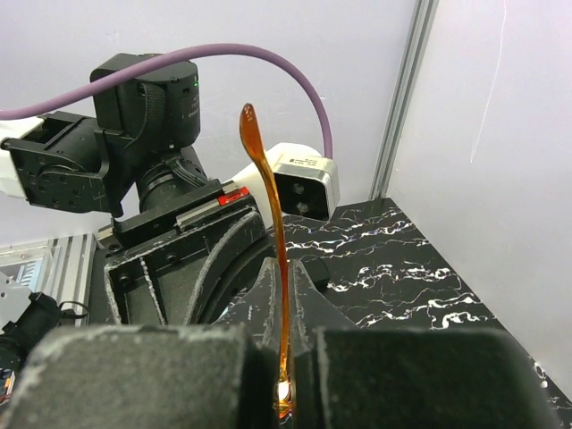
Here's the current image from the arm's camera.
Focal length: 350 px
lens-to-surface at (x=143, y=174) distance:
26.6 centimeters.
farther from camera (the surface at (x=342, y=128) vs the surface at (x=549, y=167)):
The surface at (x=342, y=128).
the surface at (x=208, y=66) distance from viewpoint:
65.4 centimeters.
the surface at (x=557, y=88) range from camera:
49.4 centimeters.
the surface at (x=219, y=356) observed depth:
3.2 centimeters.
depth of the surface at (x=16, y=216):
72.9 centimeters.
